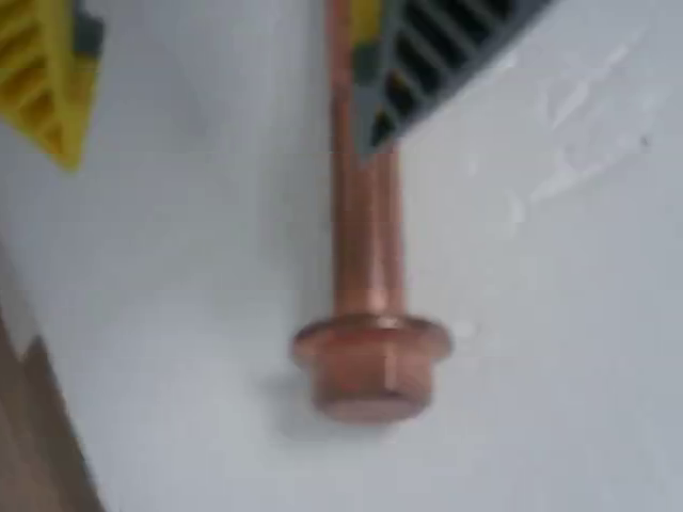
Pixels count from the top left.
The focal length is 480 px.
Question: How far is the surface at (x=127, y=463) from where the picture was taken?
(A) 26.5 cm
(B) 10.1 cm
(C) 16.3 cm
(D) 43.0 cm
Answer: (C)

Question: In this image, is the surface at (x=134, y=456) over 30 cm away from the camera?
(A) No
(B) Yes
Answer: (A)

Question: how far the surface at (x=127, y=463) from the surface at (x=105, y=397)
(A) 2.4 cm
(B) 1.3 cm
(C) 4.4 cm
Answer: (A)

